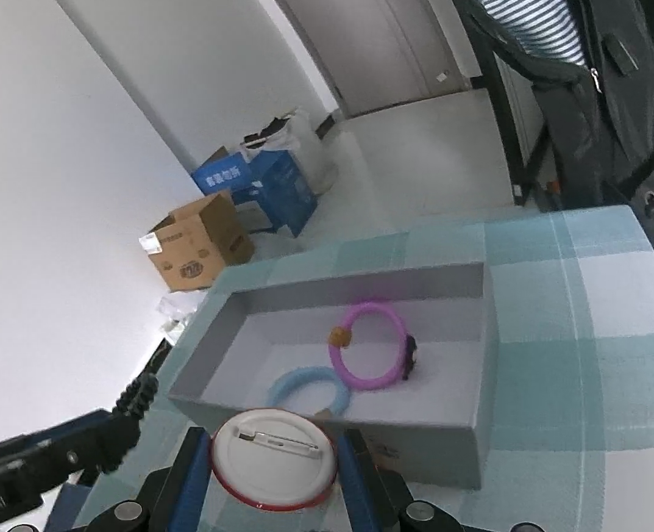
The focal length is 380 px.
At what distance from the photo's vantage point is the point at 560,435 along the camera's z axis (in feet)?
0.489

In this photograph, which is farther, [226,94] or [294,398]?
[226,94]

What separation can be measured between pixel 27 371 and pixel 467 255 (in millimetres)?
1024

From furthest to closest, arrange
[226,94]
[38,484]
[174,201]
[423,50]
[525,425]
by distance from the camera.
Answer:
[423,50] → [226,94] → [174,201] → [525,425] → [38,484]

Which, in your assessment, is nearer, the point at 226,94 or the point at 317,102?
the point at 226,94

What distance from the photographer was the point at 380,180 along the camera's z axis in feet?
4.878

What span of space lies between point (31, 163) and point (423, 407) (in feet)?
3.704

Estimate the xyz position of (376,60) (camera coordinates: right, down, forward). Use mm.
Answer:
(349, -1328, 2148)

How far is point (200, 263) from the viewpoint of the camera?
1033 millimetres

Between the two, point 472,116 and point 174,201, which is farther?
point 472,116

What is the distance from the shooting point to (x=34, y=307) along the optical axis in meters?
0.772

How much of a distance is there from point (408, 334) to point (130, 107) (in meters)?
1.288

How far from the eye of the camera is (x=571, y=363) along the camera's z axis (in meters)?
0.178

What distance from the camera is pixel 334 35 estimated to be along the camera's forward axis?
6.892 feet

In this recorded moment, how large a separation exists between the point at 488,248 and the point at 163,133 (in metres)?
1.316

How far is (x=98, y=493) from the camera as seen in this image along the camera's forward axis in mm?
232

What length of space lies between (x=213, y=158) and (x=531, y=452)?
1500 millimetres

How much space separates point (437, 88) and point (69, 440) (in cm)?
250.2

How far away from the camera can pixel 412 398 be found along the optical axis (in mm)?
205

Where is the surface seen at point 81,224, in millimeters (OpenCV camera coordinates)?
(-700, -154, 924)

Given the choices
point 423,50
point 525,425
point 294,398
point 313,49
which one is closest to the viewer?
point 525,425

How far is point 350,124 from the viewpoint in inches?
91.26

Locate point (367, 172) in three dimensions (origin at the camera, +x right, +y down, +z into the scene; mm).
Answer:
(180, -412, 1608)
